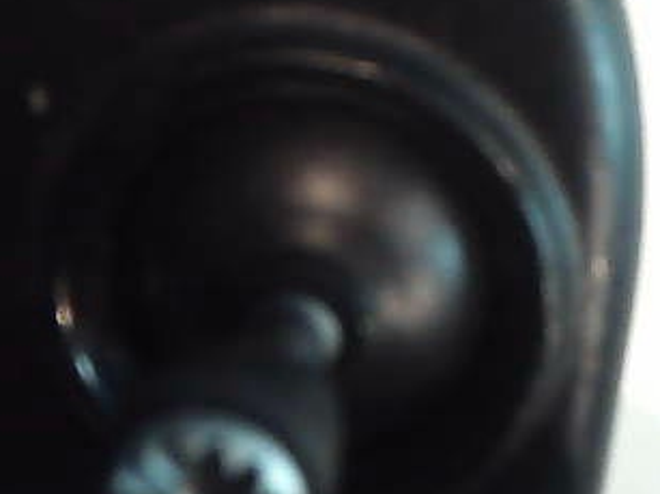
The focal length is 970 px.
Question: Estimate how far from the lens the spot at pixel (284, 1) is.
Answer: Approximately 54 mm.

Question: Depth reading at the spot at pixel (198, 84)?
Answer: Approximately 56 mm.

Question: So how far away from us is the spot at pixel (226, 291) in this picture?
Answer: Approximately 59 mm.

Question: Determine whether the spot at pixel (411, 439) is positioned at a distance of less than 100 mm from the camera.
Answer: Yes.

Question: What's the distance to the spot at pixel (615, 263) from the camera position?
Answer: Approximately 56 mm.

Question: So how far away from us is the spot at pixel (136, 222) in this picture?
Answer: Approximately 61 mm.

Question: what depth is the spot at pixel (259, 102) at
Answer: Approximately 56 mm.

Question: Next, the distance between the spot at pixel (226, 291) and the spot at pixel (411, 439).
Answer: Approximately 15 mm.

